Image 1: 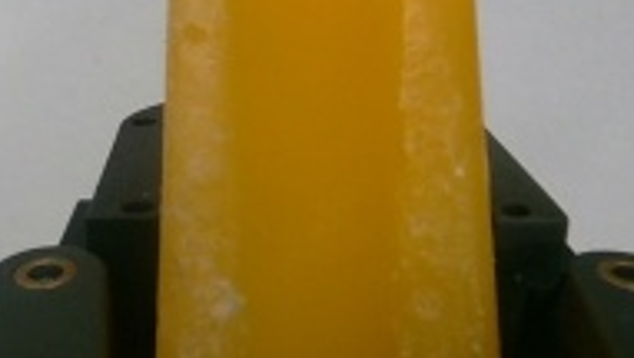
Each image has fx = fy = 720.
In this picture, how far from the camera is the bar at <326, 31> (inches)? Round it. 3
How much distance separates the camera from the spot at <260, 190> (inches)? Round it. 3
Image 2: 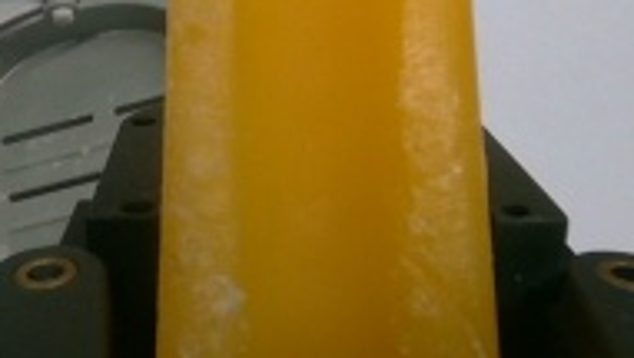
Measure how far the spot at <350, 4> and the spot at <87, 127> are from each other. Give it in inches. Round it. 5
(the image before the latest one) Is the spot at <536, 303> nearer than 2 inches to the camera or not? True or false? false
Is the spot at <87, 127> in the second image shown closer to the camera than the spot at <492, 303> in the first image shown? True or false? false
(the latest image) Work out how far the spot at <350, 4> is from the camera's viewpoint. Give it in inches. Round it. 3
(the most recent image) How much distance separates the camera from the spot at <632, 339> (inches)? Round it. 3
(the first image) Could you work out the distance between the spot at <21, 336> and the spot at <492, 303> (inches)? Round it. 2
